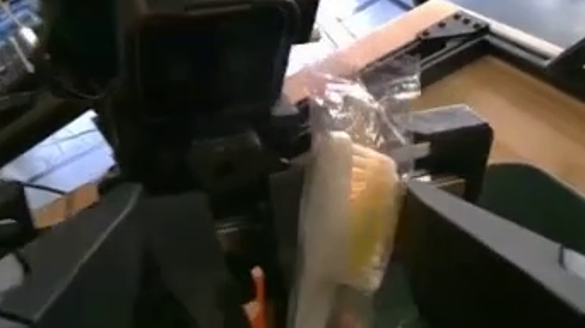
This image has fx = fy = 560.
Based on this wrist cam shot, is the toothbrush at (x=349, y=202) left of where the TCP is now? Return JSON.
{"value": false}

